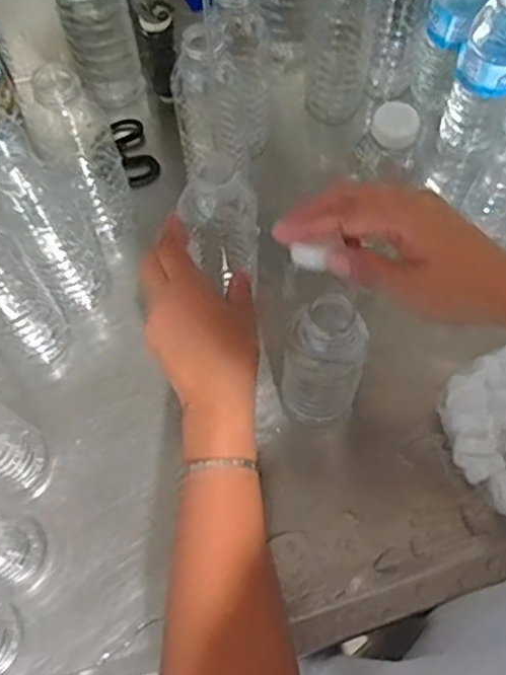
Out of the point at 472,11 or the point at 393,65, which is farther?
the point at 393,65

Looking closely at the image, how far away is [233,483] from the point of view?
0.402m

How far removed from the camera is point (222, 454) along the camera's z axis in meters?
0.403

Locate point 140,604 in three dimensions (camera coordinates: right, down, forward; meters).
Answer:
(-0.083, 0.200, 0.489)

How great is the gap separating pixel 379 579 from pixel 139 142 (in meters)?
0.469

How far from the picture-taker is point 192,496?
395 millimetres

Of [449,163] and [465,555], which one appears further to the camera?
[449,163]

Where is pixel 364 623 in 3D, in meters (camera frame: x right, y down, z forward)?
(0.082, 0.210, 0.469)

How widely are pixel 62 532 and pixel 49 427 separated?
0.085 m

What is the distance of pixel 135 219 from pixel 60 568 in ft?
1.021

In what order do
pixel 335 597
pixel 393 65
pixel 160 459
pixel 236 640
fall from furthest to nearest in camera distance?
pixel 393 65 → pixel 160 459 → pixel 335 597 → pixel 236 640

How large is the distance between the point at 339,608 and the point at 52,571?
0.715ft

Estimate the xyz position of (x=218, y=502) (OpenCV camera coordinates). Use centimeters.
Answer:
(-2.0, 10.0, 39.5)

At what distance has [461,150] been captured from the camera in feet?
2.109

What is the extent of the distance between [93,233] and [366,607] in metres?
0.385

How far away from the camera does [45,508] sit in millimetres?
520

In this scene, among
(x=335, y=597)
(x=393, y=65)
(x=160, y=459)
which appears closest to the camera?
(x=335, y=597)

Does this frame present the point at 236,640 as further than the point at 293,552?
No

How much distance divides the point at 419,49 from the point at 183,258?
35.2 cm

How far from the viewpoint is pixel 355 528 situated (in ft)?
1.651

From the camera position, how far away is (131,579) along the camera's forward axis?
0.496 metres

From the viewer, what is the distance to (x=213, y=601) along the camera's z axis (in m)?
0.362

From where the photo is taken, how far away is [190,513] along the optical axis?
0.390 meters
